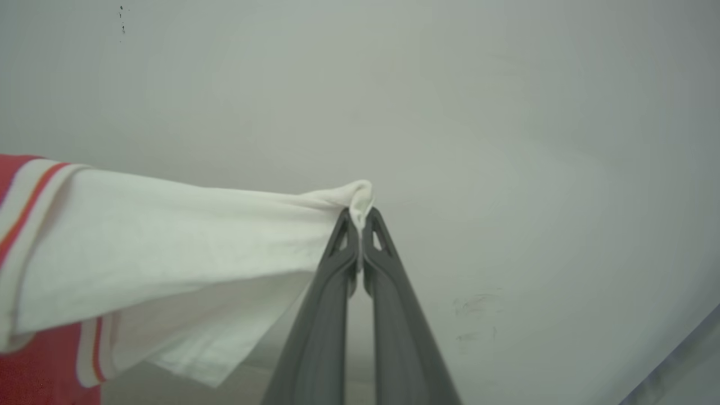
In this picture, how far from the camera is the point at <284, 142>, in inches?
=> Its depth is about 16.9 in.
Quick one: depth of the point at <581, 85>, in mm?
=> Roughly 384 mm.
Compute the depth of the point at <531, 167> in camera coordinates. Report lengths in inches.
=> It's roughly 17.3 in from the lens.
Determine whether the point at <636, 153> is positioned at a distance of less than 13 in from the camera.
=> nope
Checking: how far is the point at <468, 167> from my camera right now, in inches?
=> That's 17.4 in.
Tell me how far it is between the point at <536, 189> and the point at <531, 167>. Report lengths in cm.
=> My estimate is 4.3 cm.
